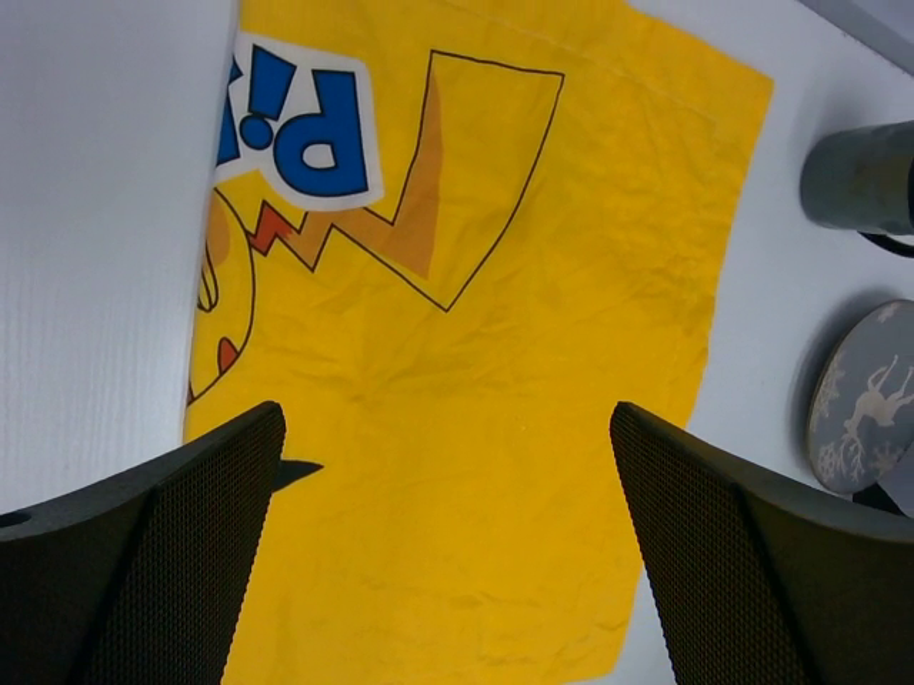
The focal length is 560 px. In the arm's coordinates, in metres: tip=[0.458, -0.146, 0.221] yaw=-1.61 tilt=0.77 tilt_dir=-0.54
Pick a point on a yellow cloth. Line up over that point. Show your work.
Yellow cloth: at (449, 343)
Where the gripper would land: (303, 309)
Offset right in the picture ~ 0.092 m
Offset up in the picture ~ -0.028 m
Picture right, in the arm's axes = (cos(yaw), sin(yaw)) = (cos(-1.61), sin(-1.61)) = (-0.039, -0.999)
Picture up, in the arm's axes = (-sin(yaw), cos(yaw)) = (0.999, -0.039)
Move = offset right * picture right + offset up * picture up = 0.092 * (-0.039, -0.999) + (-0.028) * (0.999, -0.039) = (-0.032, -0.091) m
Target = tip + move = (0.458, -0.146) + (-0.032, -0.091) = (0.426, -0.237) m
Length of the move = sqrt((-0.032)**2 + (-0.091)**2) = 0.096 m
Lined up before moving (within 0.02 m)? 0.096 >= 0.02, so no
